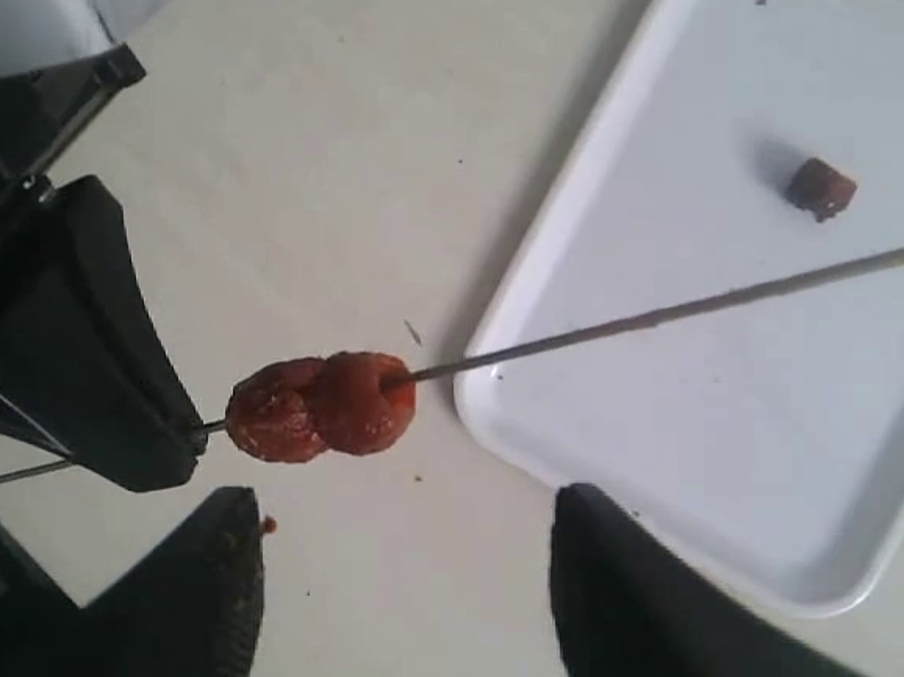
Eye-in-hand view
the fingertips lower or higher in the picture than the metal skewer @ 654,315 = Lower.
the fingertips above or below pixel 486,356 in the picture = Below.
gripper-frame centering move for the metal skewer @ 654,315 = Right by 4.7 in, then down by 1.8 in.
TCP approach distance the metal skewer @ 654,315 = 9.3 in.
